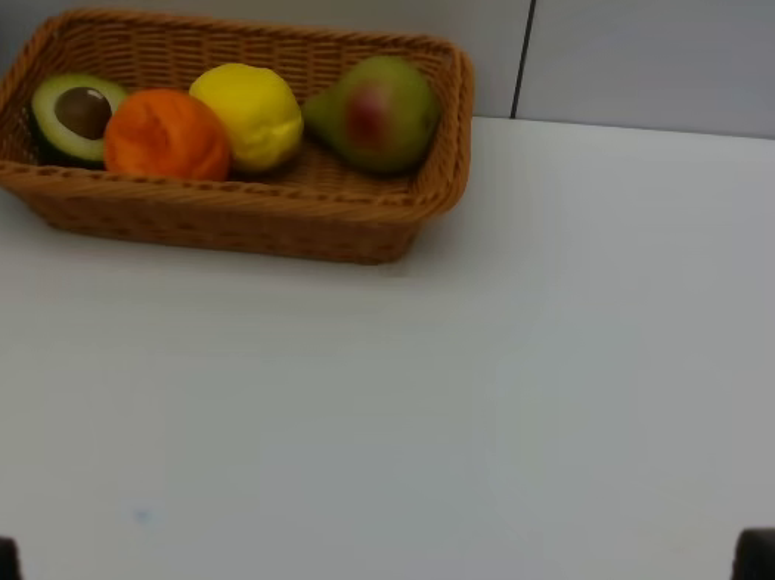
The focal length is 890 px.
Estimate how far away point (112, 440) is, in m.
0.438
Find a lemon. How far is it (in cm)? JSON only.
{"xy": [254, 102], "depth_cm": 54.8}
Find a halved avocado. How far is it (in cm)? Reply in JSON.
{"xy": [74, 106], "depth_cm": 53.9}
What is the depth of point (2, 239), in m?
0.545
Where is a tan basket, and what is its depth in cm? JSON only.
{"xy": [322, 210], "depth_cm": 47.2}
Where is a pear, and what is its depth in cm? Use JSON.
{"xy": [378, 117], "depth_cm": 54.3}
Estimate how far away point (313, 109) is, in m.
0.591
